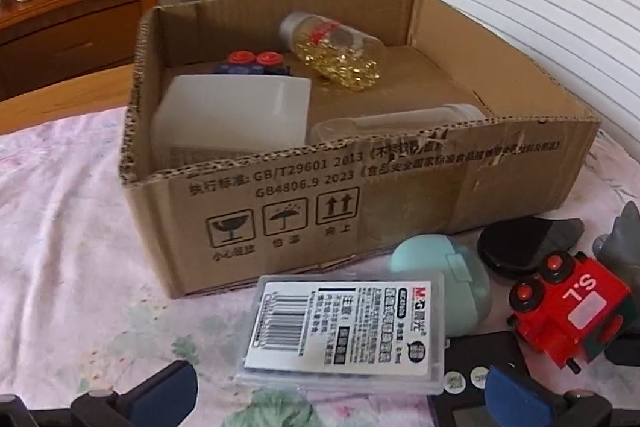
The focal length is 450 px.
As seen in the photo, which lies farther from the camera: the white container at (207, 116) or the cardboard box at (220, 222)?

The white container

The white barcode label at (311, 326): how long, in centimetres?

7.6 cm

